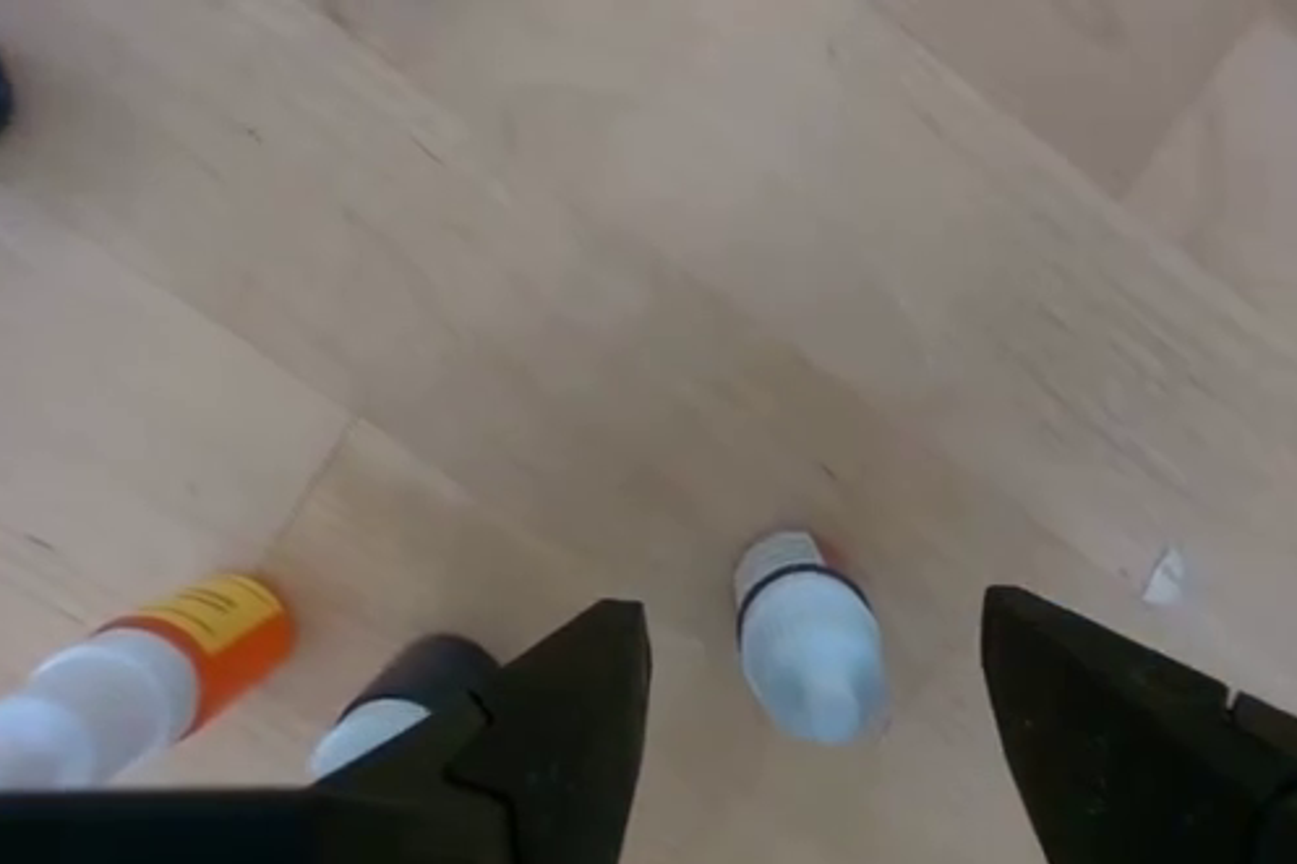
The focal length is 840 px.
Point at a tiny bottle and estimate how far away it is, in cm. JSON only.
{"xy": [134, 687], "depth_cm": 10.1}
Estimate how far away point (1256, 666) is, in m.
0.134
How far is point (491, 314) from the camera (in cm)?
12.5
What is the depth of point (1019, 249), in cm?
12.4
